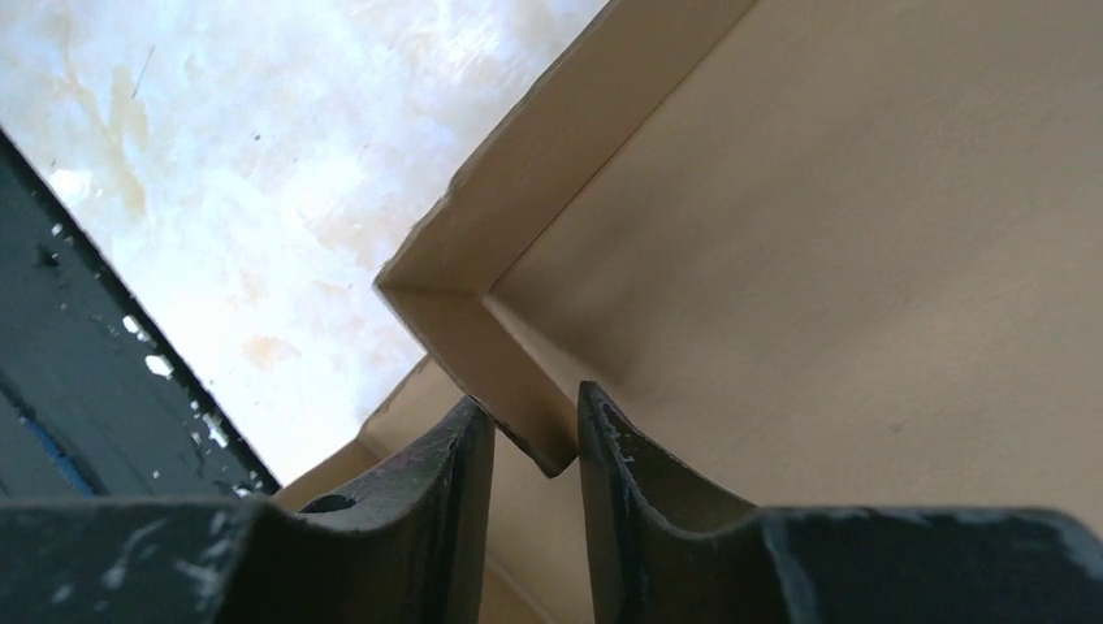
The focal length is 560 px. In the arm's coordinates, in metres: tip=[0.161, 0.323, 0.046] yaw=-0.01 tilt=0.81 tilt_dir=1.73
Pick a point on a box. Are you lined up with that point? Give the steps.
Box: at (764, 228)
Where the gripper would land if lowered straight down: (537, 392)
Gap right in the image ≈ 0.063 m
Gap up in the image ≈ 0.046 m
Image right, in the arm's axes = (cos(yaw), sin(yaw)) = (cos(-0.01), sin(-0.01)) = (1.000, -0.010)
Image up, in the arm's axes = (-sin(yaw), cos(yaw)) = (0.010, 1.000)
Move = gap right × image right + gap up × image up = 0.063 × (1.000, -0.010) + 0.046 × (0.010, 1.000) = (0.063, 0.045) m
New position = tip + move = (0.161, 0.323) + (0.063, 0.045) = (0.224, 0.368) m
Distance to move = √(0.063² + 0.045²) = 0.077 m
Lined up (within 0.02 m)? 0.077 ≥ 0.02, so no
